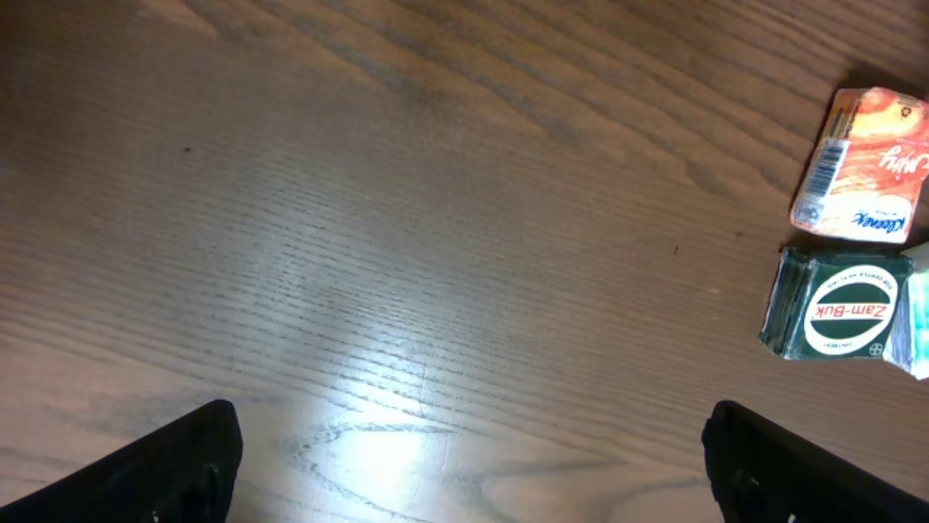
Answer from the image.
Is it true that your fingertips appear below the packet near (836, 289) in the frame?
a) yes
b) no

a)

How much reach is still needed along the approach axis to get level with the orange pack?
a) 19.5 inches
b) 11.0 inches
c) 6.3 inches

c)

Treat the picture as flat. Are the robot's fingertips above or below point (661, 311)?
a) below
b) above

a)

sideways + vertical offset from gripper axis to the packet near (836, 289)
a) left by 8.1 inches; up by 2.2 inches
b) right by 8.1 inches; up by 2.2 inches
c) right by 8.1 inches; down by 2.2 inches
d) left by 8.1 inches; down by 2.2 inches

c)

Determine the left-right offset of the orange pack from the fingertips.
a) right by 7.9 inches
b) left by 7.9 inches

a)

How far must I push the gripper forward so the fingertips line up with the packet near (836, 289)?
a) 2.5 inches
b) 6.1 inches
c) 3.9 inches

b)

